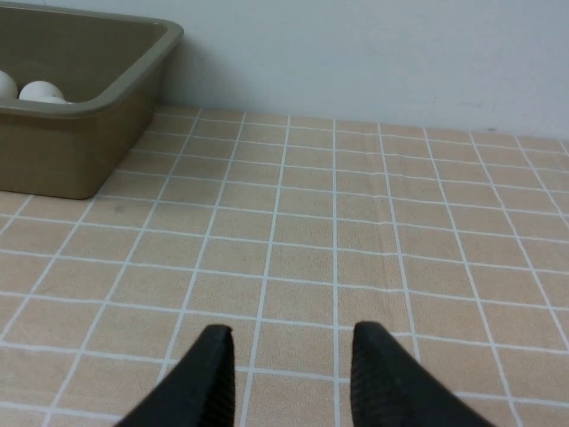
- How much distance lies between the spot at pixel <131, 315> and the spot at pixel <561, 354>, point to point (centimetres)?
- approx 26.7 centimetres
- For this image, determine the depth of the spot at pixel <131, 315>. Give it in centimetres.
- I'd say 33.1 centimetres.
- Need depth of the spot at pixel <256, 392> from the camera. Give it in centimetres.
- Roughly 29.2 centimetres.
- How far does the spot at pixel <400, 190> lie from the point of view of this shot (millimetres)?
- Maybe 482 millimetres.
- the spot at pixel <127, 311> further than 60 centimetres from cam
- no
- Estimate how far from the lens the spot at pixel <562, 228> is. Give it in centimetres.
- I'd estimate 45.2 centimetres.
